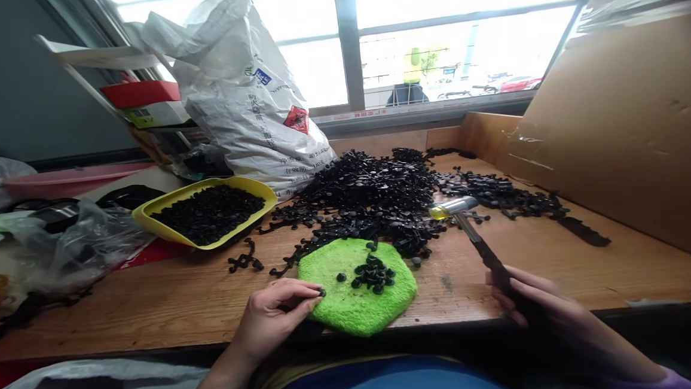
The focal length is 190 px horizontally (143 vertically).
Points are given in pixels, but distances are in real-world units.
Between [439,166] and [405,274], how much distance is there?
1.947ft

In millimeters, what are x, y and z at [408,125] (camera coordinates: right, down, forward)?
(272, -393, 823)

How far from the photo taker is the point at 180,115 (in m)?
0.529

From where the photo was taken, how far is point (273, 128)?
1.634 ft

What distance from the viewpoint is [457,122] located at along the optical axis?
0.829m

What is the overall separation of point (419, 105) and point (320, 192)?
0.642 m

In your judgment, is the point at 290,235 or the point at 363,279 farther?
the point at 290,235

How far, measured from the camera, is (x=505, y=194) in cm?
48.2

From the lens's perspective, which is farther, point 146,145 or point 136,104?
point 146,145

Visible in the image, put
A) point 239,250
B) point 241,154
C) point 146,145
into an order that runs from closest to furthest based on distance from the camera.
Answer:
point 239,250
point 241,154
point 146,145

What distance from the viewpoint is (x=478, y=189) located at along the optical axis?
50.6 centimetres

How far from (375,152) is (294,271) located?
781 millimetres

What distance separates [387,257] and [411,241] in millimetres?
64

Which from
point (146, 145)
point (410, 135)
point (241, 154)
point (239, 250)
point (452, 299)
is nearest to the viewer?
point (452, 299)

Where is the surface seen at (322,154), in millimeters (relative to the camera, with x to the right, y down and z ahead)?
(-75, -171, 610)

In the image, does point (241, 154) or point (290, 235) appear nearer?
point (290, 235)

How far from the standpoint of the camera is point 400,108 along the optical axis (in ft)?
2.568

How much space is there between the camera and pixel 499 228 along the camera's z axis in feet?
1.319

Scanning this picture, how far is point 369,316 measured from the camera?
0.243 meters

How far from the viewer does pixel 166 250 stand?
1.497ft

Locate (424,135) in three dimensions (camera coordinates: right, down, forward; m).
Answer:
(0.361, -0.356, 0.870)

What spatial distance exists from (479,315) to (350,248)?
220 mm

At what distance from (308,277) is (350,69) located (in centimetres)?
85.3
